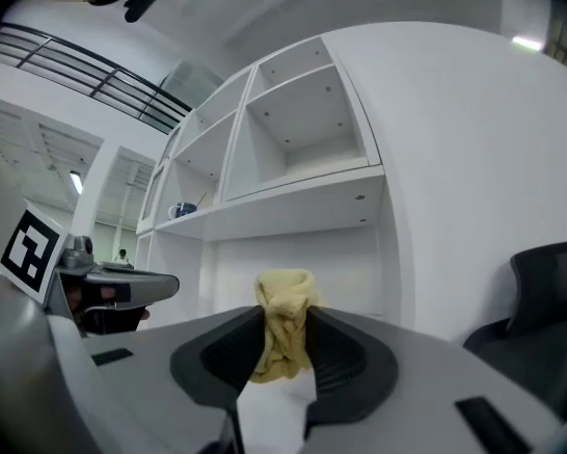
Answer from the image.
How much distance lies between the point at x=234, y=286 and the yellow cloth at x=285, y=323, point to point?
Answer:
approx. 56.1 cm
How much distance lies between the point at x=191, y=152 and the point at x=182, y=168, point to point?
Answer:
approx. 10.4 cm
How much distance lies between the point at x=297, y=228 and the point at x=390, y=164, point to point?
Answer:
approx. 28.6 cm
